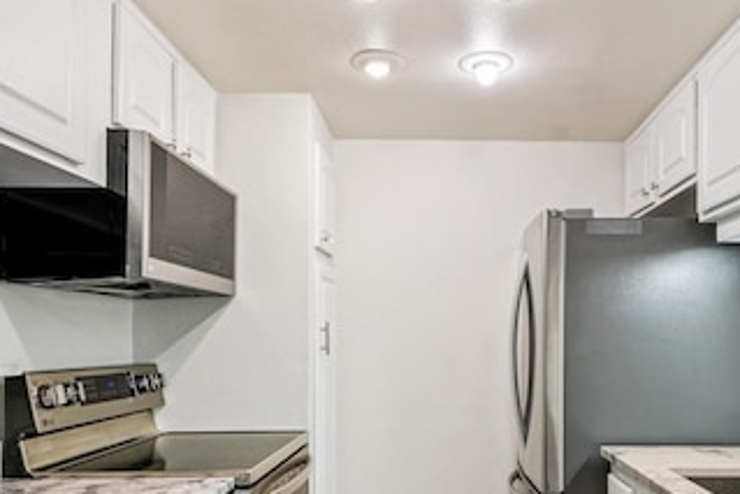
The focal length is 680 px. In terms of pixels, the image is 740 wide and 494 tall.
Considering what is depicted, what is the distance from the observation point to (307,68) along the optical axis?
8.59ft

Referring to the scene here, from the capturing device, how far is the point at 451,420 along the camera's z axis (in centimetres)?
325

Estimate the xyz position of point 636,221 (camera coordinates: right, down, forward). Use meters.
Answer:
(0.95, -0.09, 2.35)

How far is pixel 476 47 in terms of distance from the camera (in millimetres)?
2384

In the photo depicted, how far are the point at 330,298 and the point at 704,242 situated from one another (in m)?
1.64

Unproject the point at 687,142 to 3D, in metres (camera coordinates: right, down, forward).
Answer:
(1.16, -0.38, 2.42)

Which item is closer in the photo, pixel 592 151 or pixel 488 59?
pixel 488 59

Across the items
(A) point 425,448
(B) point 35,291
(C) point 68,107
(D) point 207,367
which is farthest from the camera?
(A) point 425,448

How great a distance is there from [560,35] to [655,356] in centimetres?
112

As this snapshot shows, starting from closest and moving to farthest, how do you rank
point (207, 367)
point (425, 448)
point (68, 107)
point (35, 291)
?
point (68, 107), point (35, 291), point (207, 367), point (425, 448)

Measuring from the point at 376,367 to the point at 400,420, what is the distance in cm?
29

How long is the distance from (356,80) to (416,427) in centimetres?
164

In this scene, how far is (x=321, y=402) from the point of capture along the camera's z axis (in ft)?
9.43

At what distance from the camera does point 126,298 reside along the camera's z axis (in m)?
2.69

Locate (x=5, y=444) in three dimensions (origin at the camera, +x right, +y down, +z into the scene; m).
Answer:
(-0.97, 0.54, 1.91)

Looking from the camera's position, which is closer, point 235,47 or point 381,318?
point 235,47

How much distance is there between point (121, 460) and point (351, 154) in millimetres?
1893

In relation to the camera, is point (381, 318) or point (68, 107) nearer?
point (68, 107)

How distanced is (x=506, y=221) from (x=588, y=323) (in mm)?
1129

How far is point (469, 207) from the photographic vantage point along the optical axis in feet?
11.1

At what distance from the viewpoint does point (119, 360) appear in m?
2.68

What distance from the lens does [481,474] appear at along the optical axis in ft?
10.4

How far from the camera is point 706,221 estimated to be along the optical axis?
2.24 m
